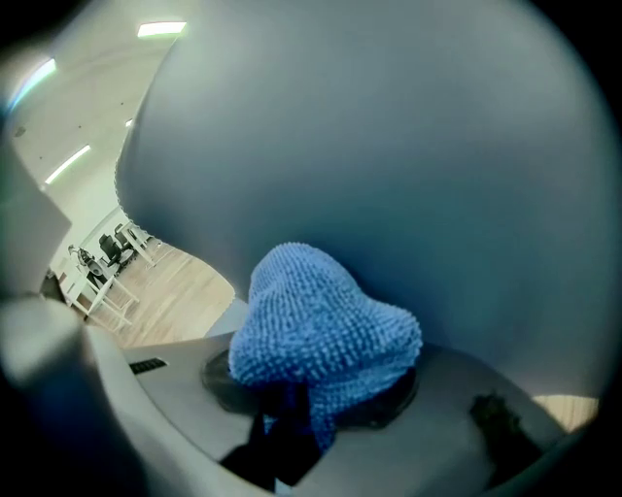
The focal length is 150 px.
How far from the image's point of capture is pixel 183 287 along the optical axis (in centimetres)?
101.4

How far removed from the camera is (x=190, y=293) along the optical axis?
3.073ft

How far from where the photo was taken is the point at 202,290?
0.92 m

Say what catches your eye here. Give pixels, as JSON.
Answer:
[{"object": "cloth", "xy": [320, 335]}]
